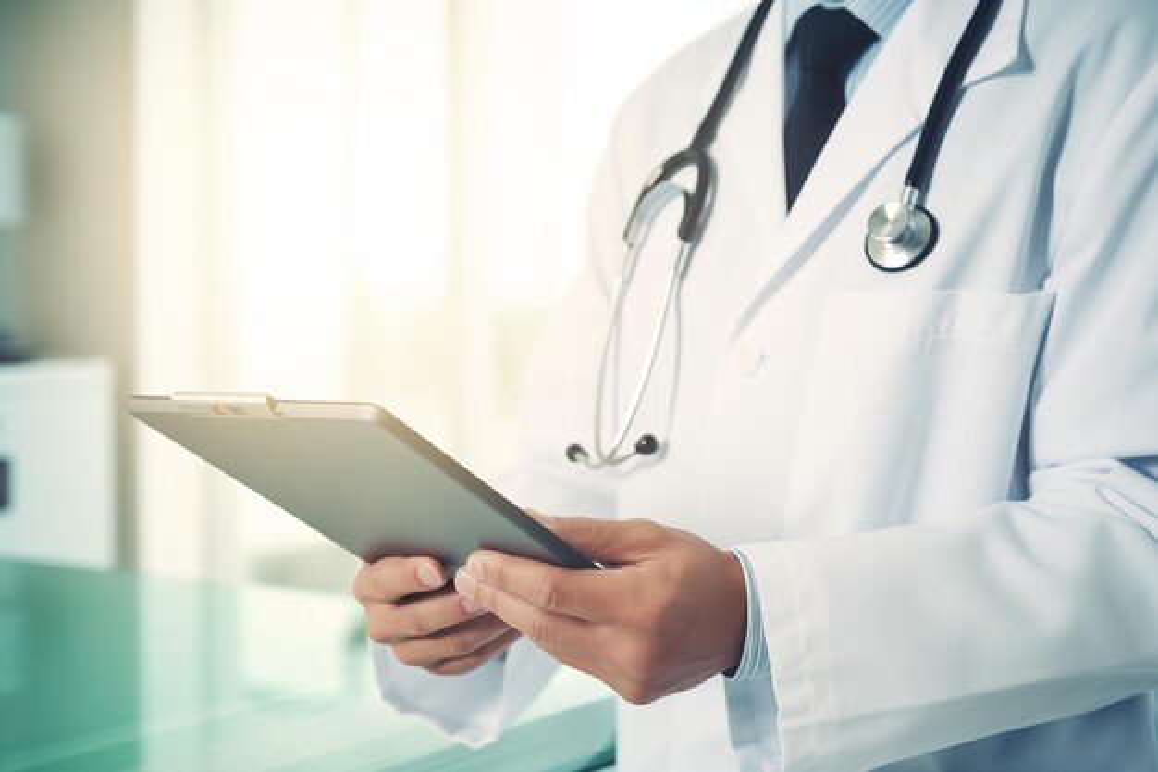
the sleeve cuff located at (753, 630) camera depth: 94.3 cm
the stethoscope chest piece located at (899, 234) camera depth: 106.2 cm
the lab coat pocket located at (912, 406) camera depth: 106.0 cm
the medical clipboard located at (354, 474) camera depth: 93.8 cm
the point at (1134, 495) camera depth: 96.4 cm
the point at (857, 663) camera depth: 94.2 cm
